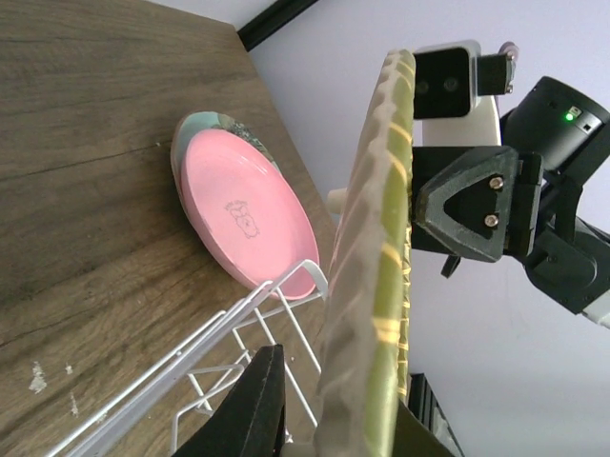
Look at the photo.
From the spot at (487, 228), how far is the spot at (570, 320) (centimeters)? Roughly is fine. 58 centimetres
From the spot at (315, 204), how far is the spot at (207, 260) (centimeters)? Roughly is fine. 29 centimetres
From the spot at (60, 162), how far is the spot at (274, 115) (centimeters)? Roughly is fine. 39 centimetres
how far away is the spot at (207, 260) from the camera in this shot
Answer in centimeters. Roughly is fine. 36 centimetres
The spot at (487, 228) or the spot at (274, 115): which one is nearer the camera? the spot at (487, 228)
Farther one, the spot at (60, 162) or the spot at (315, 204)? the spot at (315, 204)
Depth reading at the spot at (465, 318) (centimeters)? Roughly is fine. 70 centimetres
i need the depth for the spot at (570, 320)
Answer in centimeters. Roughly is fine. 64 centimetres
